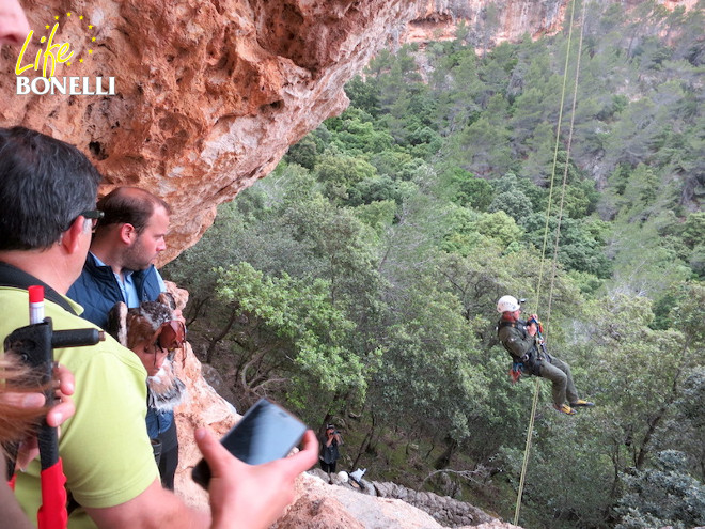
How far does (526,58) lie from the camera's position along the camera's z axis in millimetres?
44219

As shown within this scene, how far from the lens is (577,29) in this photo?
148ft

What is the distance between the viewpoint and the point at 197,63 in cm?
315

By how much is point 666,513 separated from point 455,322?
15.6ft

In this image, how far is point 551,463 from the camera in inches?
394

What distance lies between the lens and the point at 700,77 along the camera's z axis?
1555 inches

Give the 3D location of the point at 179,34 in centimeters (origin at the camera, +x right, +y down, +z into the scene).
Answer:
(-104, -138, 295)

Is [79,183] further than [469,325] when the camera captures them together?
No

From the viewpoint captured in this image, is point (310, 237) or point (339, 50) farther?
point (310, 237)

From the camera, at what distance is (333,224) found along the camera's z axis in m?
11.5

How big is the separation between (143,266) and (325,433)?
29.0ft

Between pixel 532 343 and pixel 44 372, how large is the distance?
220 inches

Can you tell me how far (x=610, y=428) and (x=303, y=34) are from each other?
9307mm

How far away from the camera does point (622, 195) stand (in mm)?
32438

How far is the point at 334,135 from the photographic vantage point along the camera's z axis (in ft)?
105

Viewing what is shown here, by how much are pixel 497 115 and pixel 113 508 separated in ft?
131

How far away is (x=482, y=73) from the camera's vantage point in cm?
4278

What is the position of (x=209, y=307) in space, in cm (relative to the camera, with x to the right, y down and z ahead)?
(-333, 100, 1142)

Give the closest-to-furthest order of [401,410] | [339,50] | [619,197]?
[339,50] → [401,410] → [619,197]

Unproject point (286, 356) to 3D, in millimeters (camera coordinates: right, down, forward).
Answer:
(-1336, 1868, 9953)

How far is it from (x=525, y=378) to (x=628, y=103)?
3716 centimetres

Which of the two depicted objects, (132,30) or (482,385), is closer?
(132,30)

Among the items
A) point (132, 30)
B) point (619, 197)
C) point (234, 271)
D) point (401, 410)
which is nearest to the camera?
point (132, 30)
